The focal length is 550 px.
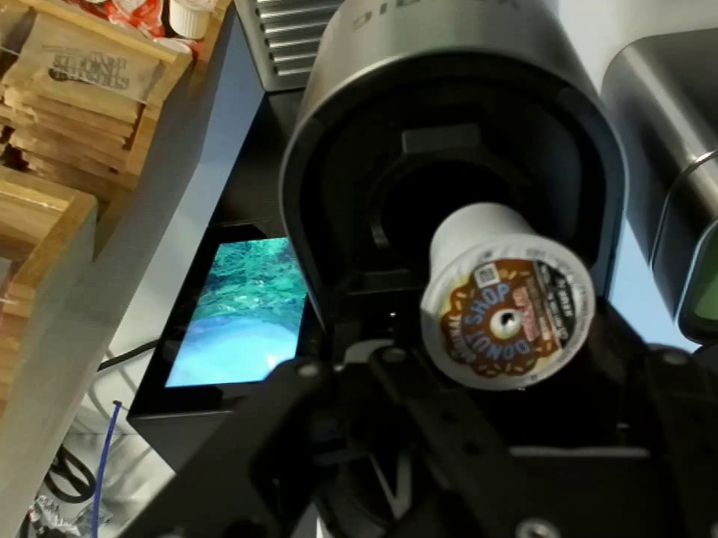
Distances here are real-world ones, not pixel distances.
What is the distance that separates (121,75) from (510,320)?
0.26 metres

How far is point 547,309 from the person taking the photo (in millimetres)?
146

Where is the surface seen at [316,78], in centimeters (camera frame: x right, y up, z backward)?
(-1.4, 6.6, -19.2)

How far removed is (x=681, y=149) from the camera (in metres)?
0.32

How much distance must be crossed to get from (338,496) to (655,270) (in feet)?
0.92

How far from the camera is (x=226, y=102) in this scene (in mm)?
489

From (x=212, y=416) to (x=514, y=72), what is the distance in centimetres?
17.4

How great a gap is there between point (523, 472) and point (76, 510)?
0.86 meters

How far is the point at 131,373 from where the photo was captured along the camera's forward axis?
2.553ft

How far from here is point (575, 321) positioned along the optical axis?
0.15 meters

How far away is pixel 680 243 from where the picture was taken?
31.4 cm

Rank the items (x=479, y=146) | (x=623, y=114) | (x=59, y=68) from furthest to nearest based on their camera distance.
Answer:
(x=623, y=114), (x=59, y=68), (x=479, y=146)

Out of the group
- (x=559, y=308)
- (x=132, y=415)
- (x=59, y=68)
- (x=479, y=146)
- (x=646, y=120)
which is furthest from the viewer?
(x=646, y=120)

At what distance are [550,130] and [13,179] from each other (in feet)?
0.65

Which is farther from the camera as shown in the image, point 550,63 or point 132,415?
point 132,415

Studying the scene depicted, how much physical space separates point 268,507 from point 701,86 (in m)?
0.40

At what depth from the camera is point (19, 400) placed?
21.5cm

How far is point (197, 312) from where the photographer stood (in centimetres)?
27.3

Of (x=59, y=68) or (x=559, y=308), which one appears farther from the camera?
(x=59, y=68)

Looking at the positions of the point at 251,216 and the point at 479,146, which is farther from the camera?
the point at 251,216

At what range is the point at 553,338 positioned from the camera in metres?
0.15

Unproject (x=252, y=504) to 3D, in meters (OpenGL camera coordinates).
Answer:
(-0.016, -0.036, -0.084)

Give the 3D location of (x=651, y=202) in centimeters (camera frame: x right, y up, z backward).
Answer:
(19.3, 4.4, -35.1)
